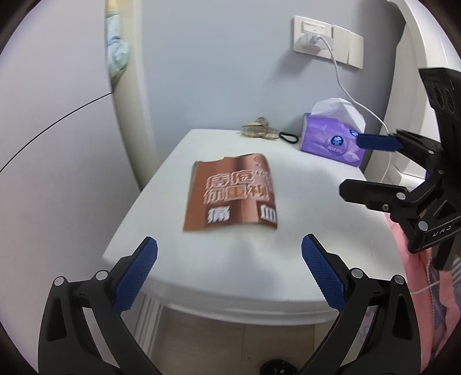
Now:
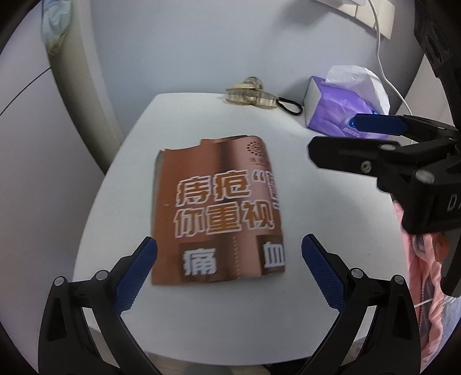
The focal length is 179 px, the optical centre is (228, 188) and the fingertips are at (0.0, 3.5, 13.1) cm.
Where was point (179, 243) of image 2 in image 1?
[206, 206]
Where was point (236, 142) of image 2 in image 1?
[247, 157]
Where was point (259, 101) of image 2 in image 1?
[266, 135]
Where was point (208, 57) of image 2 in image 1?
[228, 103]
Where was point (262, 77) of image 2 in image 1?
[267, 116]
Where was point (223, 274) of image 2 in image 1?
[233, 220]
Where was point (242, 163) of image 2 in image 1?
[250, 167]
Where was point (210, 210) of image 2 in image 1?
[227, 189]
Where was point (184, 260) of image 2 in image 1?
[209, 214]
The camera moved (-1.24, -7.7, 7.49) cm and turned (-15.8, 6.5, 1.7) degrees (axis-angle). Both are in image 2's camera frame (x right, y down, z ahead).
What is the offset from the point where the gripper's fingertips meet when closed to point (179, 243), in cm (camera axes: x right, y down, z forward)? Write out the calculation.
In image 1: (206, 206)
Lens distortion: small
With the camera's turn undone = (206, 206) rotated by (15.8, -6.5, -1.7) degrees = (184, 157)
Parallax in y = 157 − 243 = -86 px
Pixels from centre = 157 − 188 = -31 px
Depth = (focal length × move down − pixels from centre × move ahead) ÷ parallax = (179 × (-7.7) − (-31) × 7.49) ÷ (-86) = (-1378.3 − (-232.19)) ÷ (-86) = -1146.11 ÷ (-86) = 13.3 cm
Right of the camera ≈ -3.9 cm
Down from the camera ≈ 4.4 cm
Offset = (right, down, depth) − fingertips = (-3.9, 4.4, 13.3) − (0.0, 3.5, 13.1) = (-3.9, 0.9, 0.2) cm
Would the fingertips close on that exact spot? maybe
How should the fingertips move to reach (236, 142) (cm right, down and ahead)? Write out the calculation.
In image 1: (247, 157)
Lens distortion: small
With the camera's turn undone = (247, 157) rotated by (15.8, -6.5, -1.7) degrees = (226, 102)
Parallax in y = 102 − 142 = -40 px
Pixels from centre = 102 − 188 = -86 px
Depth = (focal length × move down − pixels from centre × move ahead) ÷ parallax = (179 × (-7.7) − (-86) × 7.49) ÷ (-40) = (-1378.3 − (-644.14)) ÷ (-40) = -734.16 ÷ (-40) = 18.4 cm
Right of the camera = (x − centre x) × depth ÷ focal length = (236 − 228) × 18.4 ÷ 179 = 0.8 cm
Down from the camera = (y − centre y) × depth ÷ focal length = (142 − 188) × 18.4 ÷ 179 = -4.7 cm
Offset = (right, down, depth) − fingertips = (0.8, -4.7, 18.4) − (0.0, 3.5, 13.1) = (0.8, -8.2, 5.3) cm
Would the fingertips close on that exact spot? no
